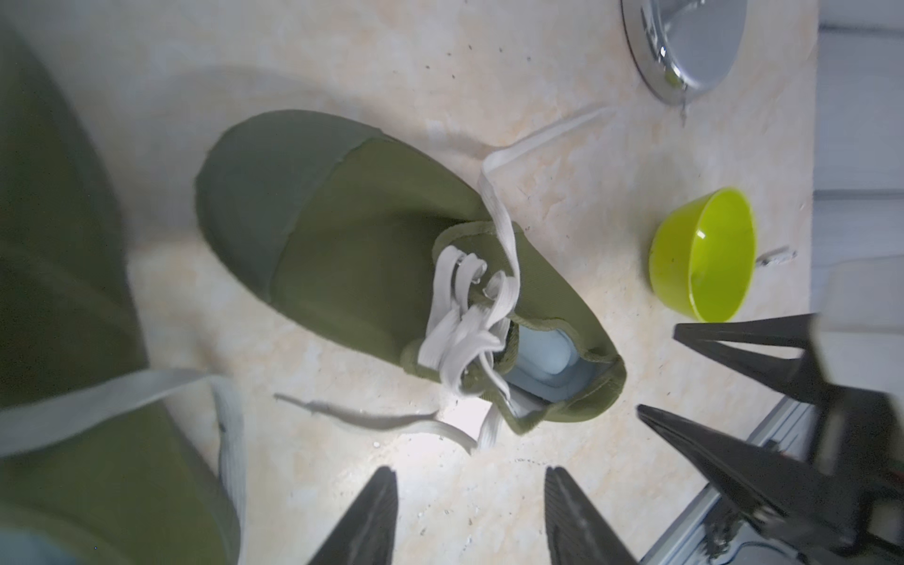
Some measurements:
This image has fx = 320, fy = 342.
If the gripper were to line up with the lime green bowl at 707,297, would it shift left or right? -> Right.
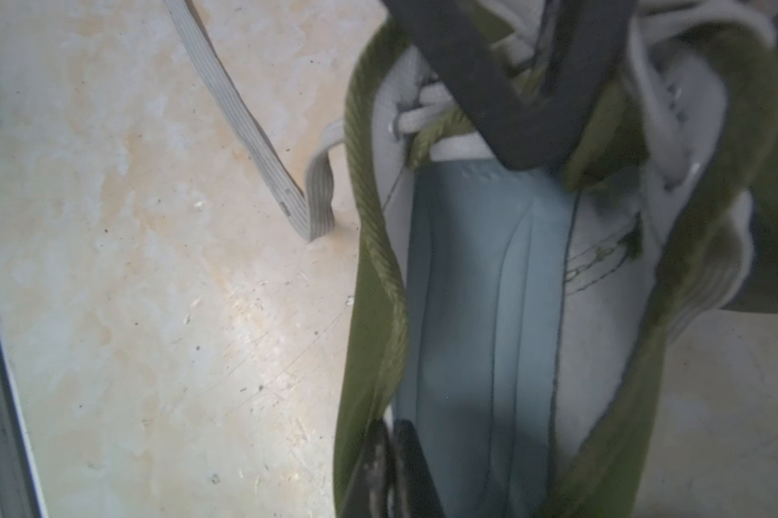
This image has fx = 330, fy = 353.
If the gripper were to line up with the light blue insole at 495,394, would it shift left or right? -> Right.
